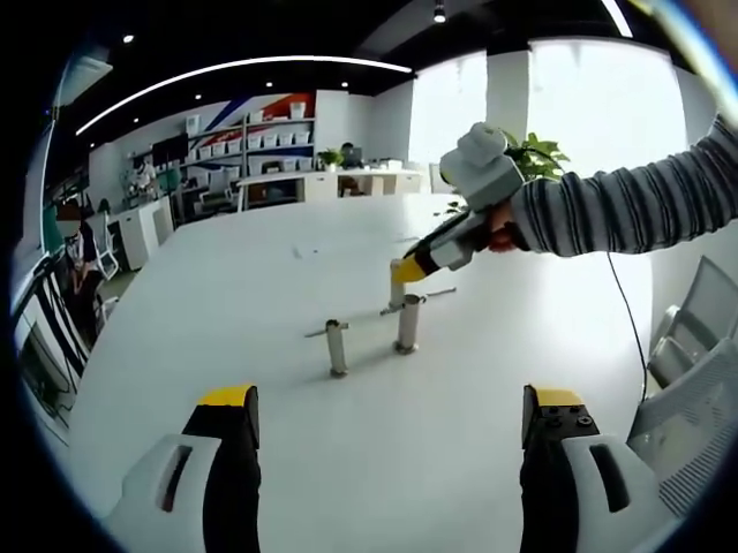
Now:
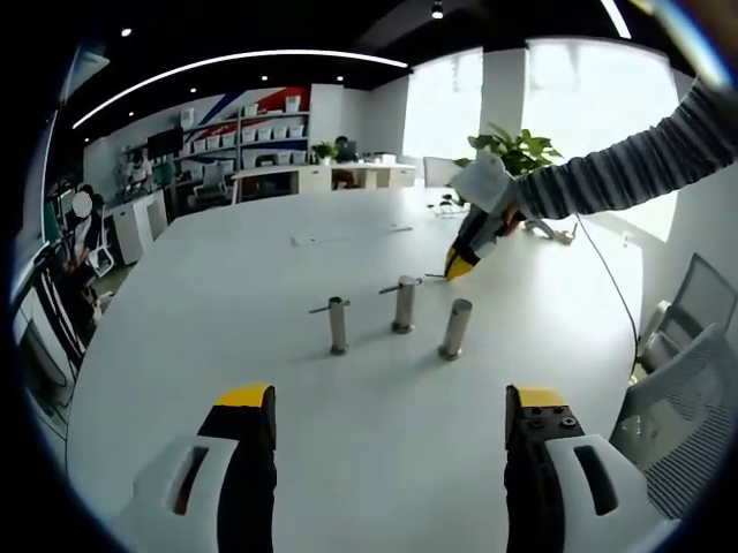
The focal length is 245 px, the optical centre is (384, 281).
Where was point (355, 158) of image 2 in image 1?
[361, 164]
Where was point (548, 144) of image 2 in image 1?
[555, 148]
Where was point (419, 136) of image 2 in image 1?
[424, 141]
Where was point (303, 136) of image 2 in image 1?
[309, 143]
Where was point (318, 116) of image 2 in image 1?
[324, 123]
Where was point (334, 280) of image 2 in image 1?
[336, 294]
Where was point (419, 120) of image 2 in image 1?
[424, 125]
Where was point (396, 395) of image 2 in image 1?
[396, 419]
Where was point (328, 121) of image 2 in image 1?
[333, 127]
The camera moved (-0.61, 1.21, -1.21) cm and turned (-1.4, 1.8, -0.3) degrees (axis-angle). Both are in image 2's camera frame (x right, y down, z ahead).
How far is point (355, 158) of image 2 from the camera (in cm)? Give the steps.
In image 1: (361, 164)
Lens distortion: too large to triangulate
Estimated depth ≈ 354.4 cm
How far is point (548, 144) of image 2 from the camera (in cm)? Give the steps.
In image 1: (555, 148)
Lens distortion: too large to triangulate
Estimated depth ≈ 56.8 cm
